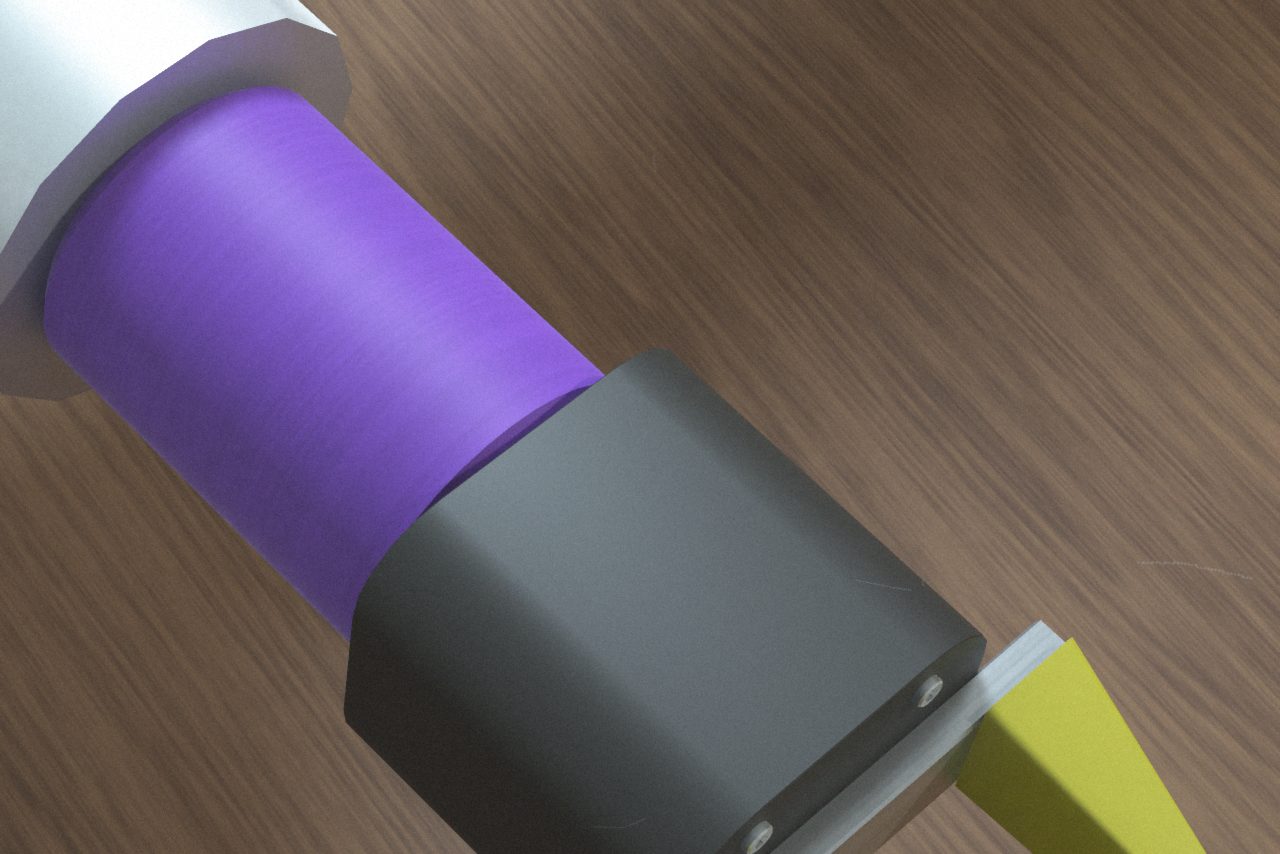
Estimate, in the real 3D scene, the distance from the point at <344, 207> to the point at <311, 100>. ~0.042 metres
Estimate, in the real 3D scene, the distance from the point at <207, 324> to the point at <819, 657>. ~0.102 metres
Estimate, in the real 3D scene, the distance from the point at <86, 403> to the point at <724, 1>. ~0.159 metres
